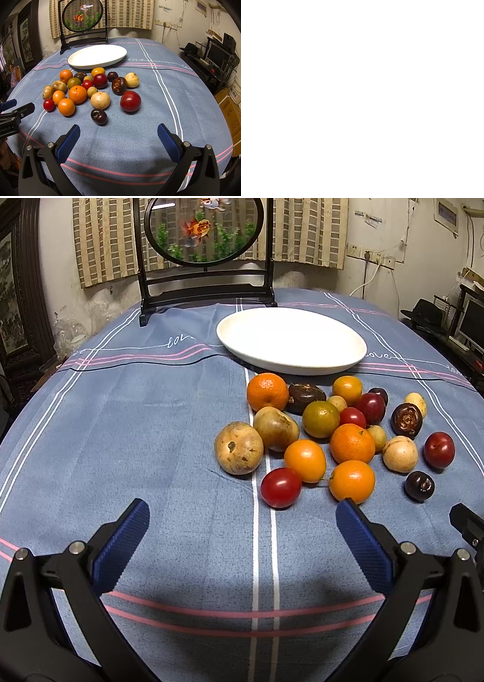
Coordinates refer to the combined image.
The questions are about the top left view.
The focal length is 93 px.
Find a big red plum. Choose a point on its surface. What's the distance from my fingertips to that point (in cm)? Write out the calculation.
Where the fingertips would meet: pixel (120, 124), depth ≈ 12.9 cm
Big red plum: pixel (130, 101), depth ≈ 16.6 cm
Ahead = object depth - fingertip depth = 16.6 - 12.9 = 3.7 cm
Right of the fingertips ≈ 1.9 cm
Down from the fingertips ≈ -3.2 cm
Total distance = √(ahead² + right² + down²) = √(3.7² + 1.9² + (-3.2)²) = 5.2 cm
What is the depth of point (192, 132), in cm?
14.1
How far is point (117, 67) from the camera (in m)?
0.315
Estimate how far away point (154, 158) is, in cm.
11.7
